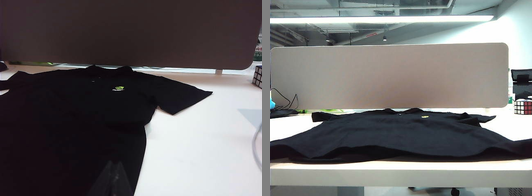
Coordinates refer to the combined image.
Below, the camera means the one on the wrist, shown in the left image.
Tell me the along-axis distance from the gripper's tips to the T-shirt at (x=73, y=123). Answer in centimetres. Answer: 26.2 centimetres
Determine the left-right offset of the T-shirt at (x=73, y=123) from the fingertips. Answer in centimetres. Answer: 13.0 centimetres left
